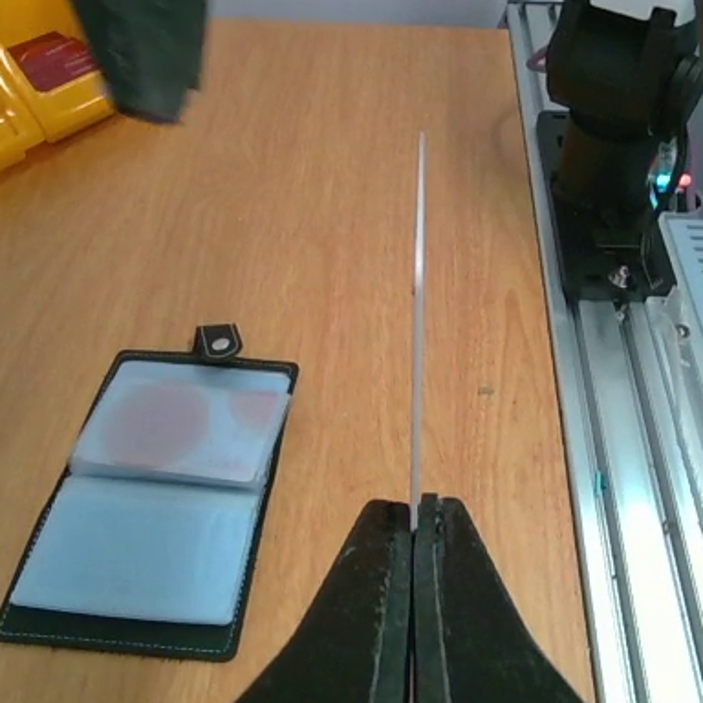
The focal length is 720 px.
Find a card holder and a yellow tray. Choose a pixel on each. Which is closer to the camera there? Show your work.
Card holder: pixel (21, 625), depth ≈ 30.2 cm
Yellow tray: pixel (4, 2), depth ≈ 59.9 cm
Depths: 30.2 < 59.9
Closer: card holder
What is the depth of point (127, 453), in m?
0.35
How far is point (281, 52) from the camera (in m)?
0.65
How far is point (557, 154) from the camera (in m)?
0.53
